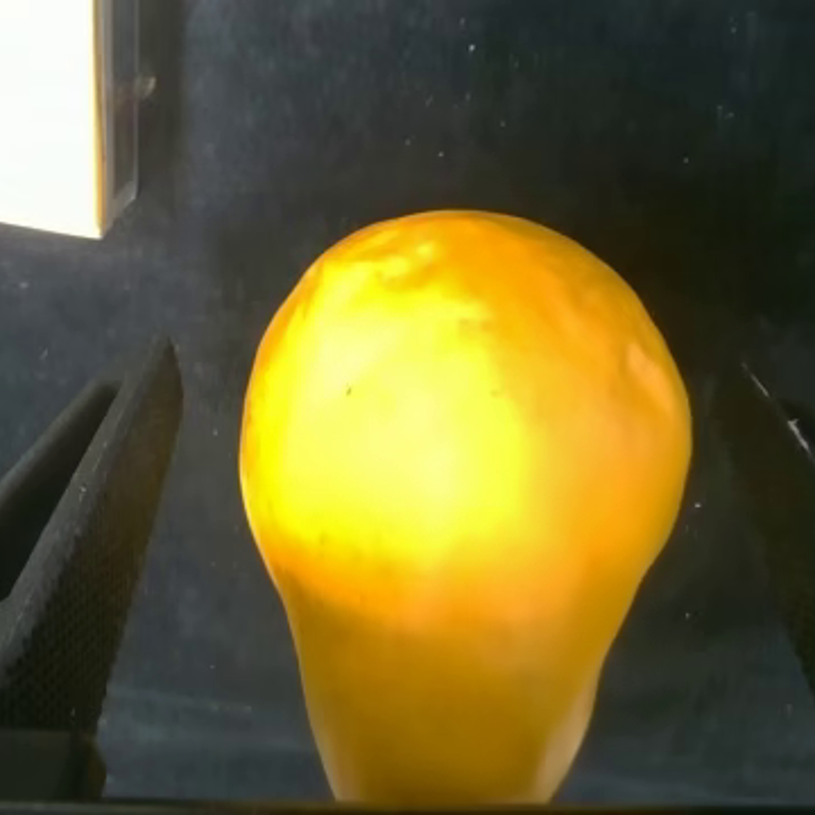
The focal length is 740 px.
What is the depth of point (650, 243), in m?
0.124
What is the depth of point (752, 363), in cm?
13.7
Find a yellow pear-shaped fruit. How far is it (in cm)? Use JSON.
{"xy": [467, 487], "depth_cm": 8.3}
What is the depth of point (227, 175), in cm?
11.8
